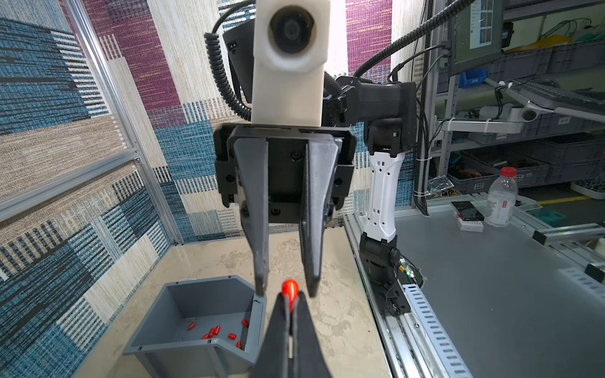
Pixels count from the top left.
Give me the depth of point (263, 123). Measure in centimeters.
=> ~14.3 cm
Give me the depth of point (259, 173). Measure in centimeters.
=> ~11.0 cm
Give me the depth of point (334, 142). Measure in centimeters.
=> ~13.1 cm
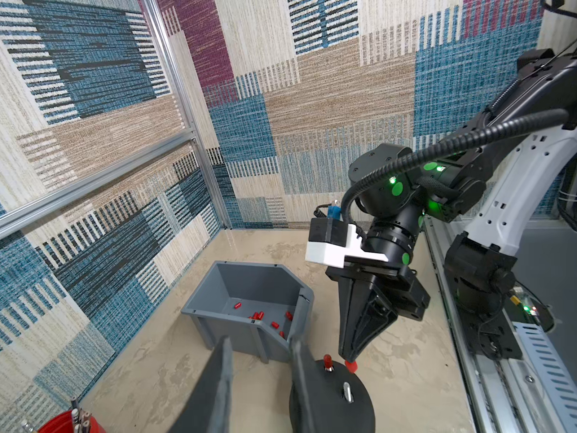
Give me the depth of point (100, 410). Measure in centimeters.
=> ~46.6 cm
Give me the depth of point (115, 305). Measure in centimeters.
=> ~58.9 cm
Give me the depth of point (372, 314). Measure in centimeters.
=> ~30.0 cm
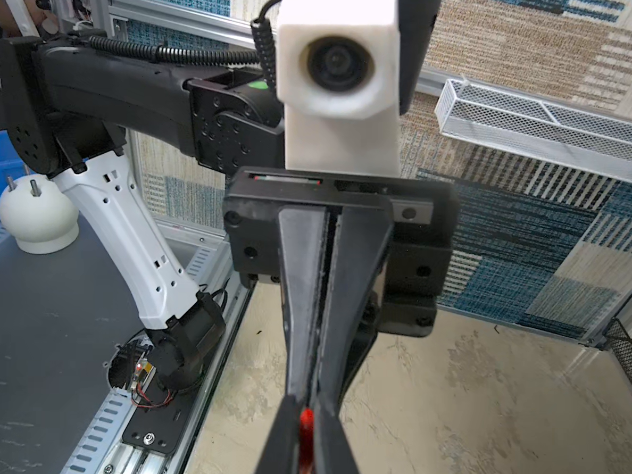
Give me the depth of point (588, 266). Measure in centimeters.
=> ~70.4 cm
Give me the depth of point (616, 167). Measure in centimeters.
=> ~49.4 cm
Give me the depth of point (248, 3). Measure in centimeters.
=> ~52.3 cm
